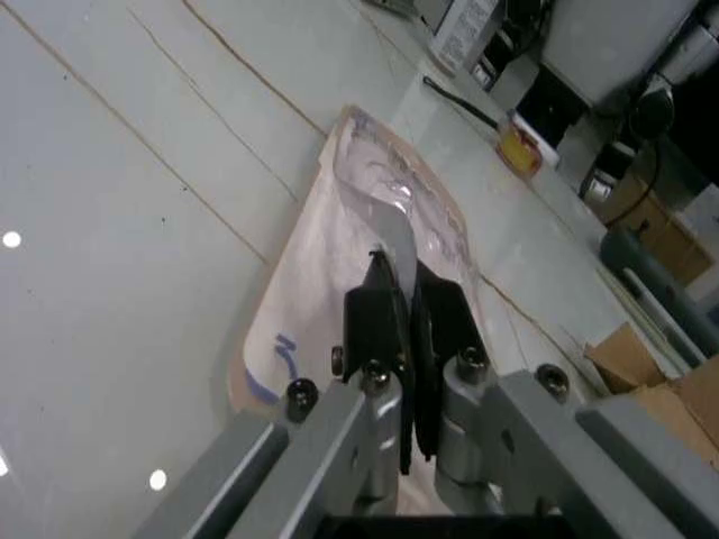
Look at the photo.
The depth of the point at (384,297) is 113 millimetres.
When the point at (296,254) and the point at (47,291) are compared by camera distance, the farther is the point at (296,254).
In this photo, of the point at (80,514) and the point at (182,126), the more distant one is the point at (182,126).
